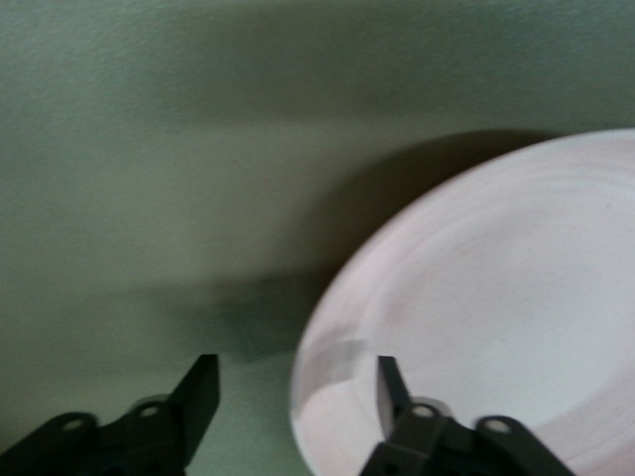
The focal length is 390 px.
the point at (451, 133) depth (from camera) ... 130 millimeters
lens-to-point at (603, 230) distance ... 146 millimeters
the point at (342, 443) distance to camera ... 169 millimeters
the point at (61, 69) observed depth ... 113 millimeters
